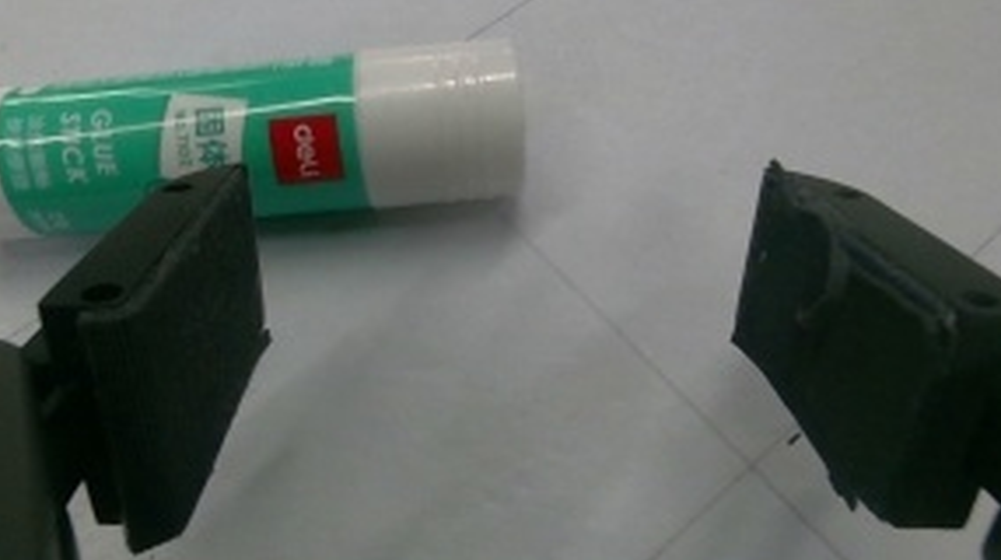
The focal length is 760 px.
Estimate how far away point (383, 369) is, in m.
0.12
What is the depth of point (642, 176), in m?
0.14
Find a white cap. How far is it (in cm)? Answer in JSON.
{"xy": [439, 106], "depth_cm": 12.0}
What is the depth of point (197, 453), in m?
0.09
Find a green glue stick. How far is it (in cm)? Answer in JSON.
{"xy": [383, 127], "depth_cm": 11.9}
